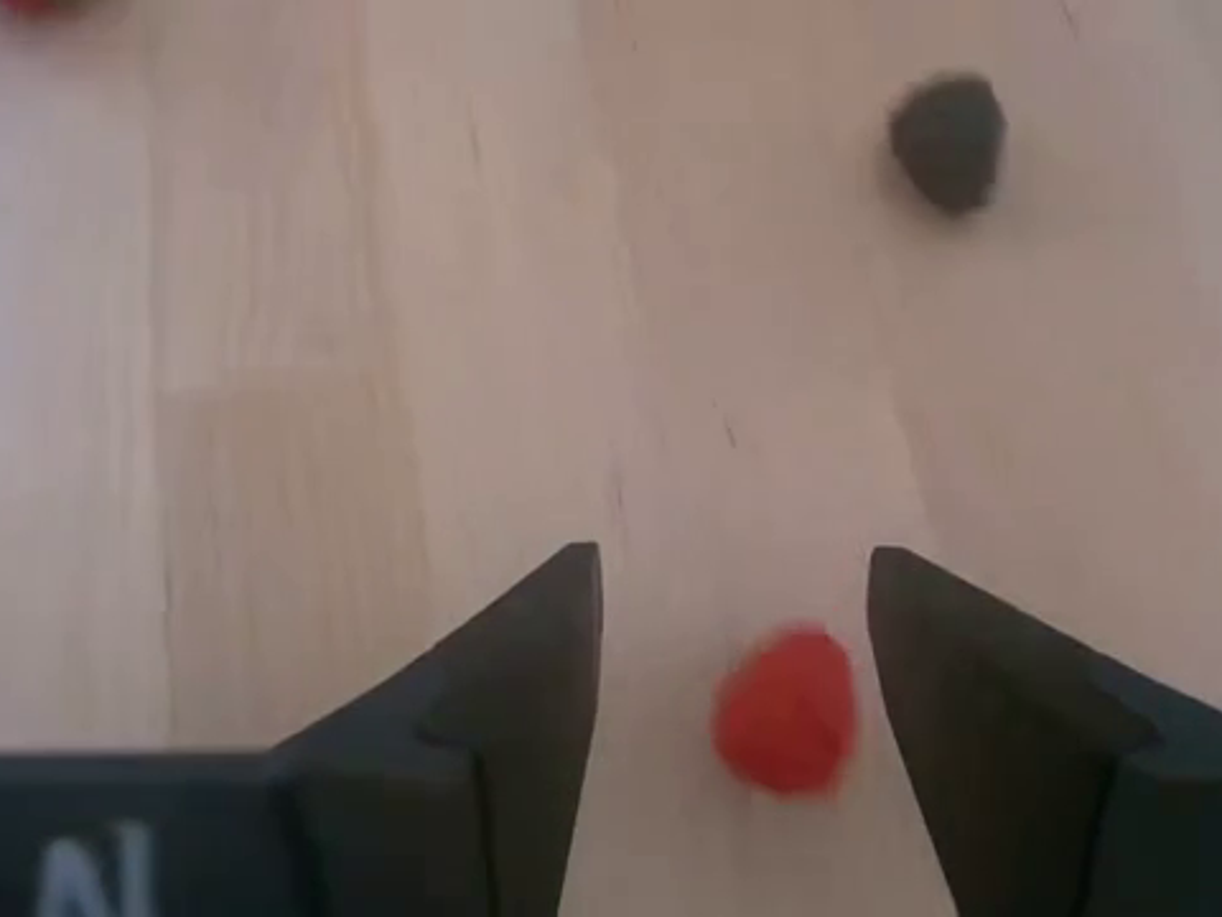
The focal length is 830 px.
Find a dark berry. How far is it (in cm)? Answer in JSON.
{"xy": [950, 141], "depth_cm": 16.5}
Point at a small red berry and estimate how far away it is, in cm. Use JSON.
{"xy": [785, 709], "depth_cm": 13.2}
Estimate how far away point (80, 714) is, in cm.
14.1
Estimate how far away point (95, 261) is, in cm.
16.5
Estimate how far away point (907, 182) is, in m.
0.18
